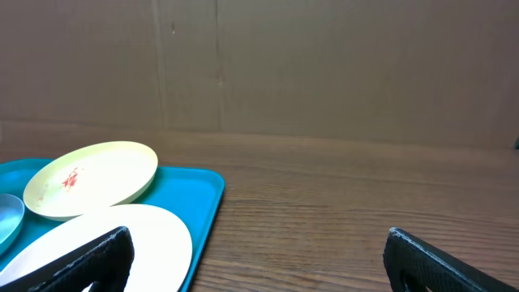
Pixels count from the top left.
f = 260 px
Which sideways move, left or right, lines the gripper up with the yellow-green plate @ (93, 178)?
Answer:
Left
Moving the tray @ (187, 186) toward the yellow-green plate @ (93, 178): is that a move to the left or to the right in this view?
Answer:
Left
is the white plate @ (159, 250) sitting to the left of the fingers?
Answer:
Yes
